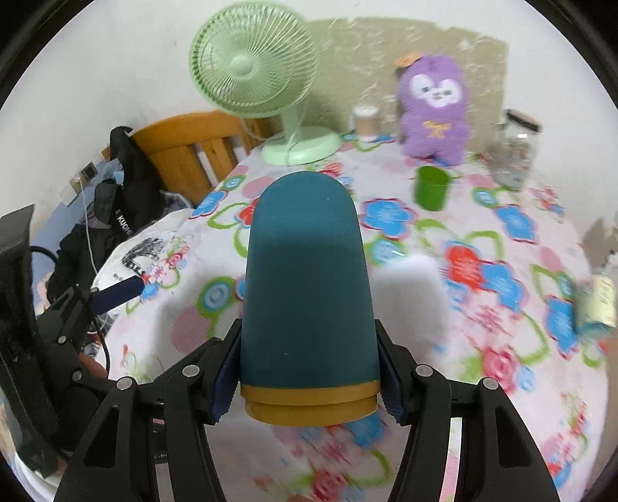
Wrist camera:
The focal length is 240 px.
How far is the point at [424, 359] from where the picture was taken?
The camera is 183 millimeters from the point at [424, 359].

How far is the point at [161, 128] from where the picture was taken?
The camera is 587 millimeters from the point at [161, 128].

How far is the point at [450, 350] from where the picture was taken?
The camera is 181 millimeters from the point at [450, 350].

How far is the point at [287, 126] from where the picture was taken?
The camera is 423 millimeters from the point at [287, 126].

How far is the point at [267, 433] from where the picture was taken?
The camera is 165 millimeters from the point at [267, 433].

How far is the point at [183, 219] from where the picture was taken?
The camera is 602 millimeters from the point at [183, 219].

